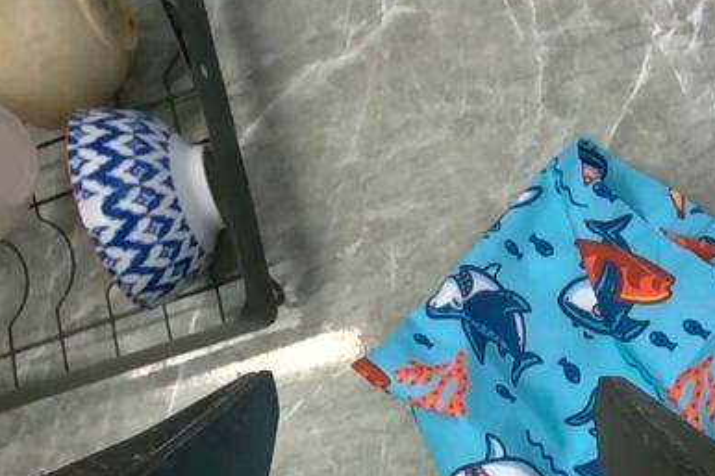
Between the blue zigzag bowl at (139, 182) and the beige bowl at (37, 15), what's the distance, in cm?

12.3

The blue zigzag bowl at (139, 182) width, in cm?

6.6

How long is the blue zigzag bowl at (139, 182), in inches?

4.0

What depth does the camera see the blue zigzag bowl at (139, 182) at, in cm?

36.9

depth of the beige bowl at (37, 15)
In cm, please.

39.7

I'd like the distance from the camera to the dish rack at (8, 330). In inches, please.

18.9

